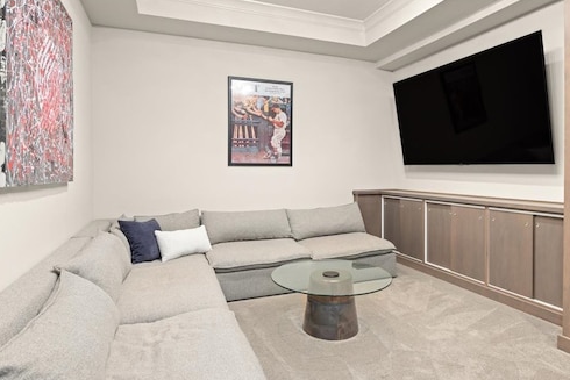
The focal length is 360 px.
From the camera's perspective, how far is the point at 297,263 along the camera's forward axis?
324 centimetres

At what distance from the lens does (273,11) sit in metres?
3.84

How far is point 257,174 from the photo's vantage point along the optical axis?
440cm

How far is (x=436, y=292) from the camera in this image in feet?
11.4

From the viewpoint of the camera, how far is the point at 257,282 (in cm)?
345

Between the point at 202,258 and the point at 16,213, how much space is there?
5.70 ft

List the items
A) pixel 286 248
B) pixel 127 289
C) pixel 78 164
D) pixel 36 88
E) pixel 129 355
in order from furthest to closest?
pixel 286 248, pixel 78 164, pixel 127 289, pixel 36 88, pixel 129 355

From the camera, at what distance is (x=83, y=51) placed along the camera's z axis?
3.34 metres

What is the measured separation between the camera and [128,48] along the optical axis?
3.87 meters

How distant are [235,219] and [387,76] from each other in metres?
2.94

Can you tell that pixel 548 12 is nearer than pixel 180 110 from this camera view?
Yes

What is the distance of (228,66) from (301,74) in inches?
36.2

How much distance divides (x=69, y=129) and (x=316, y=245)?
7.97ft

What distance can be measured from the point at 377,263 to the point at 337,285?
4.78 ft

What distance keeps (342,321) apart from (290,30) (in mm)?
3018

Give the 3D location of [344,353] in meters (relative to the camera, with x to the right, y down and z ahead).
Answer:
(0.39, 1.06, 2.38)

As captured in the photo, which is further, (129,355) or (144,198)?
(144,198)

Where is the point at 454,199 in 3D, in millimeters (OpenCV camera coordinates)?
(1754, 96, 3658)

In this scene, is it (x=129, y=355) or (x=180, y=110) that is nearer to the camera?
(x=129, y=355)

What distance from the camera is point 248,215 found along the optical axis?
4071 millimetres

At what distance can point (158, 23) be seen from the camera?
3.70 meters

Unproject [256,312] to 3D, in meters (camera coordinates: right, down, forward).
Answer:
(-0.23, 1.02, 3.14)

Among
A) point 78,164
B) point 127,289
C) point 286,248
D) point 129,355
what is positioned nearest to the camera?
point 129,355
